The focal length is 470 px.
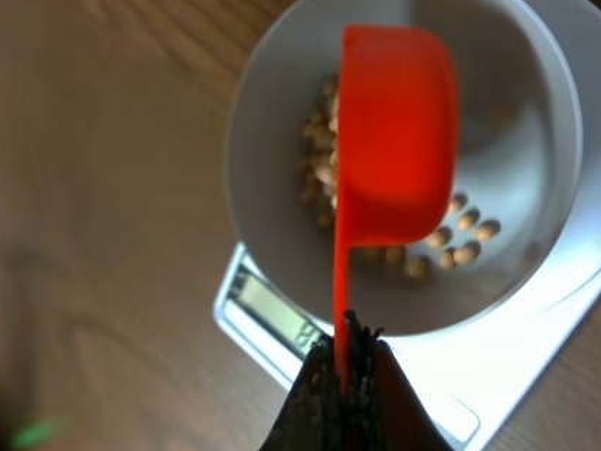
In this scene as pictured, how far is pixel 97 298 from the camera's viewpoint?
1.162 ft

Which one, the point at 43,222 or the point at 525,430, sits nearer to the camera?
the point at 525,430

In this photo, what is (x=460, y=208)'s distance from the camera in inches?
6.77

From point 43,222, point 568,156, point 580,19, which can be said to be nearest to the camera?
point 568,156

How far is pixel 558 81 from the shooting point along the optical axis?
11.8 centimetres

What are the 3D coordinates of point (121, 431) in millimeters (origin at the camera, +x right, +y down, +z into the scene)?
(-126, 146, 344)

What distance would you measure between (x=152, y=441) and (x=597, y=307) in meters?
0.29

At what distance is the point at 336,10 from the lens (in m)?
0.16

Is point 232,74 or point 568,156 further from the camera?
point 232,74

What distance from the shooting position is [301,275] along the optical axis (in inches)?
6.88

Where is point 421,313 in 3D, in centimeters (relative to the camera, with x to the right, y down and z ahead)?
(4.0, 2.9, 15.3)

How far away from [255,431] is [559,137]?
234mm

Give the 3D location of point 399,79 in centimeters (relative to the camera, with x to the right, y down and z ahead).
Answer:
(2.2, -3.2, 10.1)

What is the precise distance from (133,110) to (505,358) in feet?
0.91

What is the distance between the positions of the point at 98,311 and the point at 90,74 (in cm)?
17.4

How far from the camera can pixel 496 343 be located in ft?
0.61

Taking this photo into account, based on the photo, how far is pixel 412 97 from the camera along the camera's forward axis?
0.331 ft

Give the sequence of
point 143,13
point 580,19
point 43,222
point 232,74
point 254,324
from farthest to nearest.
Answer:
point 43,222 > point 143,13 > point 232,74 > point 254,324 > point 580,19

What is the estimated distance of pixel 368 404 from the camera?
6.9 centimetres

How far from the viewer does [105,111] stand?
13.48 inches

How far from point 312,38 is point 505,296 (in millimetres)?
111

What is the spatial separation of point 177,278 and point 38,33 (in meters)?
0.24

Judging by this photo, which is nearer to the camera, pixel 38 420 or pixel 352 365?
pixel 352 365
